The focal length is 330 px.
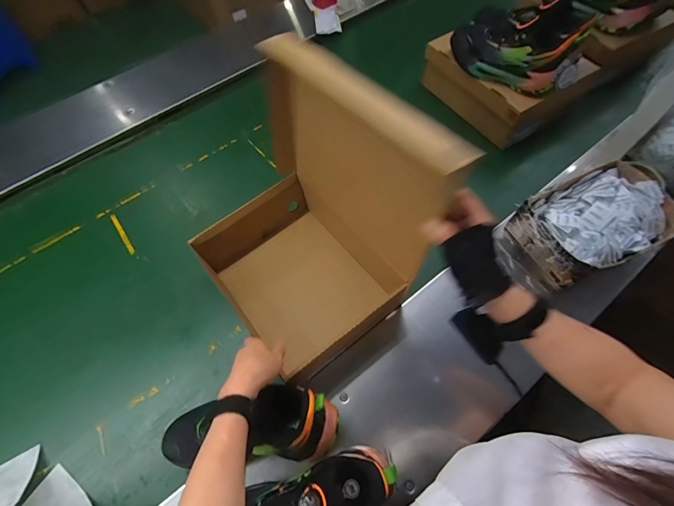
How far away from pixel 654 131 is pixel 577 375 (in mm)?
590

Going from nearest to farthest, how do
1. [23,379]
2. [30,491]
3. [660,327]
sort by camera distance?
[30,491] → [23,379] → [660,327]

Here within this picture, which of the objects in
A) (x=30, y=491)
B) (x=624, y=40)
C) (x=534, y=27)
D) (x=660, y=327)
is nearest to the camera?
(x=30, y=491)

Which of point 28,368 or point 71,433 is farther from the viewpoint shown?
point 28,368

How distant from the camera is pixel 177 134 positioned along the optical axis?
0.943 m

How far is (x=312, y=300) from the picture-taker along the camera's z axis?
62.8cm

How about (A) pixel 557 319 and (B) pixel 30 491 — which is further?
(B) pixel 30 491

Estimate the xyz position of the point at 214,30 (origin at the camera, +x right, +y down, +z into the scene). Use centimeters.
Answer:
(-76.5, -138.3, 208.3)

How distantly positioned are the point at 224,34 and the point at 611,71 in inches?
81.56

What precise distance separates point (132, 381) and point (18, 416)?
19.3 centimetres

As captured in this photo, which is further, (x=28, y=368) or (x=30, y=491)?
(x=28, y=368)

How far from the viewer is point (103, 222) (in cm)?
77.2

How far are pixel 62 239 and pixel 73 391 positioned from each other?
0.348 metres

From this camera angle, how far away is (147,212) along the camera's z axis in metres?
0.796

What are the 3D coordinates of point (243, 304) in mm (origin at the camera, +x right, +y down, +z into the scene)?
(-181, 100, 649)

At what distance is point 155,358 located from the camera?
62.7 cm

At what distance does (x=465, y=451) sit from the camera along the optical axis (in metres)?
0.329

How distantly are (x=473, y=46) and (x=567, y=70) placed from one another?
0.643 feet

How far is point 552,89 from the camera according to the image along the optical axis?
2.382 ft

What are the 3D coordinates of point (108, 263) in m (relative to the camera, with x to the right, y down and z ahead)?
(-0.489, 0.022, 0.714)

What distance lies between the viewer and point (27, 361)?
0.638 m

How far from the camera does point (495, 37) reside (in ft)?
2.333

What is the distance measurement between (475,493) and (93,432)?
623 mm
